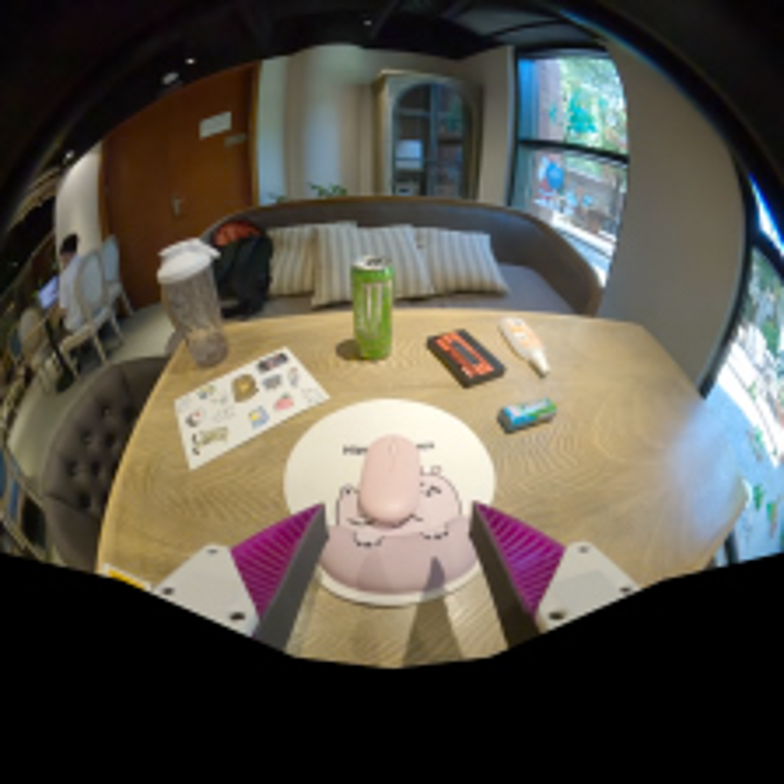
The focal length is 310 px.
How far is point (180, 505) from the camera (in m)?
0.274
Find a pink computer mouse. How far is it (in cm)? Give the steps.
Location: (390, 470)
Endpoints: (362, 479), (418, 479)
Apparent span = 418 - 362 = 56 px
True span ≈ 5.8 cm
Distance = focal length · true span / apparent span = 310 · 5.8 / 56 = 32.1 cm
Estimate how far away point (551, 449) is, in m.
0.348
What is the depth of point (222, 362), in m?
0.467
